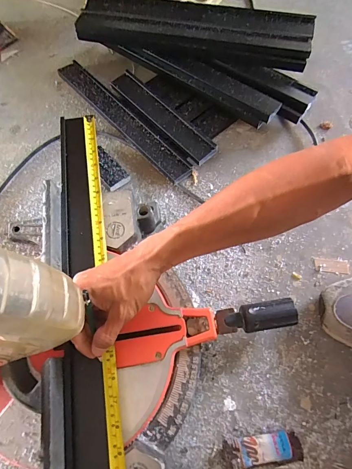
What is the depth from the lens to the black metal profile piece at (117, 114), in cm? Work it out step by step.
Edges: (66, 66), (184, 178)
Physical span across the line of sight ≈ 32.8 cm
Apparent span = √((184 − 66)² + (178 − 66)²) = 163 px
Focal length ≈ 310 px
Depth = focal length × physical span / apparent span = 310 × 32.8 / 163 = 62.4 cm
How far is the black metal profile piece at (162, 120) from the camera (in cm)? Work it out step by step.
Edges: (121, 75), (209, 159)
Physical span across the line of sight ≈ 23.4 cm
Apparent span = √((209 − 121)² + (159 − 75)²) = 122 px
Depth = focal length × physical span / apparent span = 310 × 23.4 / 122 = 59.5 cm
